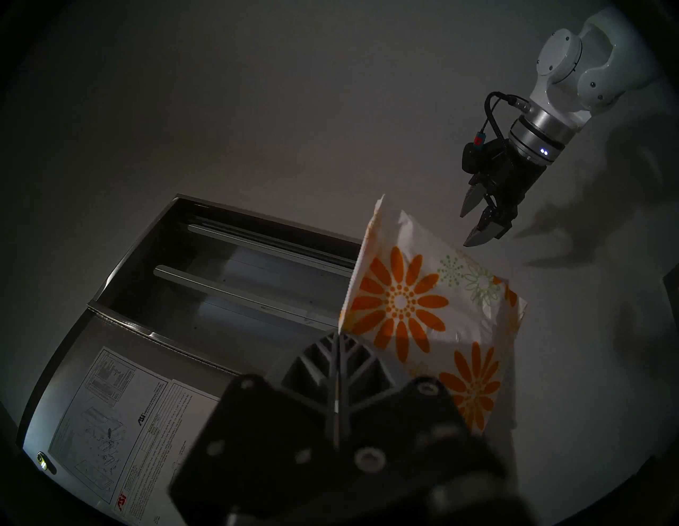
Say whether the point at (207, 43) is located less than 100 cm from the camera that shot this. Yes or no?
yes
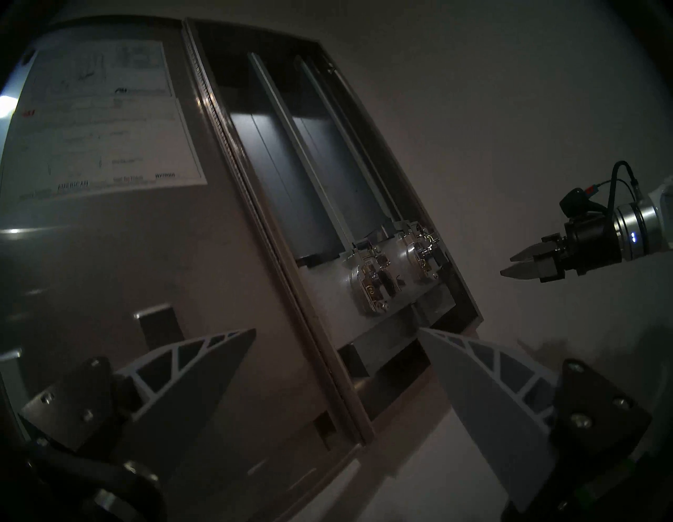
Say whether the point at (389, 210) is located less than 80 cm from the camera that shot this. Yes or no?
yes
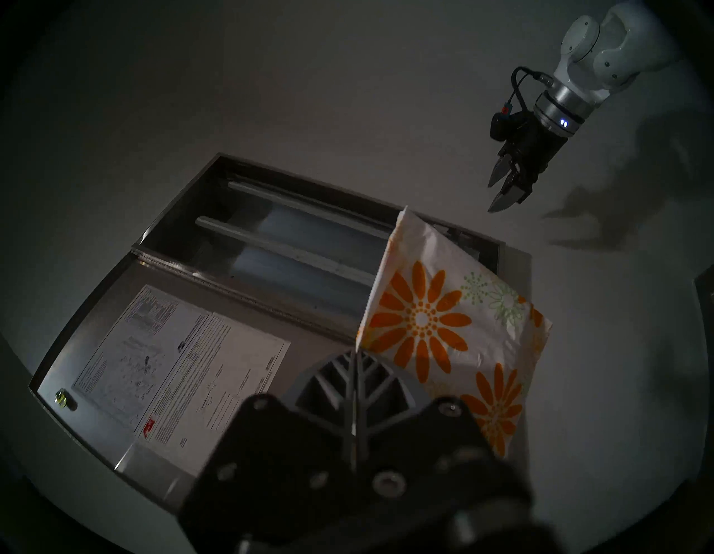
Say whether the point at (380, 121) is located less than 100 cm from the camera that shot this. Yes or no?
yes
